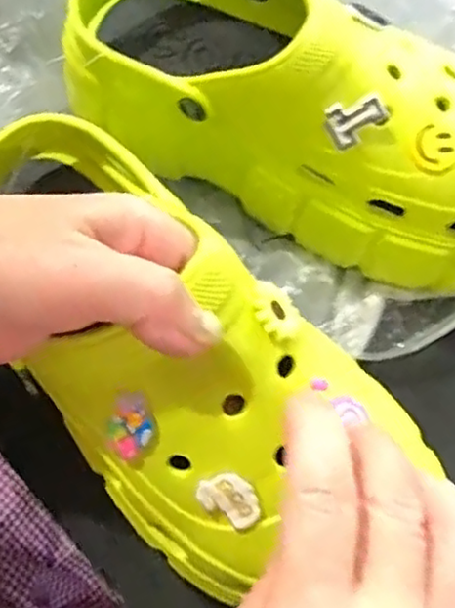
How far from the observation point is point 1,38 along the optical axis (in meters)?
0.373

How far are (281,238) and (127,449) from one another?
166mm

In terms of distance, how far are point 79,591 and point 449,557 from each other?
45.5 centimetres

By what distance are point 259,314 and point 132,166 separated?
9.1 cm

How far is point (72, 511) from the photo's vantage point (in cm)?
35.4

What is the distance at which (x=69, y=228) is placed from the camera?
0.714 ft

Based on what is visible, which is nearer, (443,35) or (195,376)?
(195,376)

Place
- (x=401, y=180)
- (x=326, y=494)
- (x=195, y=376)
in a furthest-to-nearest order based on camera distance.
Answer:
(x=401, y=180) > (x=195, y=376) > (x=326, y=494)

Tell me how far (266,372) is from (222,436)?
28 mm

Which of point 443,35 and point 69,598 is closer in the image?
point 443,35

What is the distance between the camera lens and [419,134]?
29.7 centimetres

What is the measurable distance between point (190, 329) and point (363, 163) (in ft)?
0.433

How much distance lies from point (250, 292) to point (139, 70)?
0.132 m

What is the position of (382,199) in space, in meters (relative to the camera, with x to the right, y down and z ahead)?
(0.071, -0.048, 0.314)

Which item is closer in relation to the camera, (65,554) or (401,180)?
(401,180)

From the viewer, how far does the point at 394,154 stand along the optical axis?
0.297 m

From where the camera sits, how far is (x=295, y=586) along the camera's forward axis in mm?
176

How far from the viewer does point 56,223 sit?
0.219m

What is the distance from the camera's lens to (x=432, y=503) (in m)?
0.200

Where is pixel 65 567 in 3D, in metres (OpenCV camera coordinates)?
(-0.138, 0.223, 0.576)

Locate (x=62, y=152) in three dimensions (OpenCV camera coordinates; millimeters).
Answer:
(-76, -70, 307)

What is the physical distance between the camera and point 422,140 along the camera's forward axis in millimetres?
296

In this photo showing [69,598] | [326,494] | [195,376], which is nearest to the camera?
[326,494]
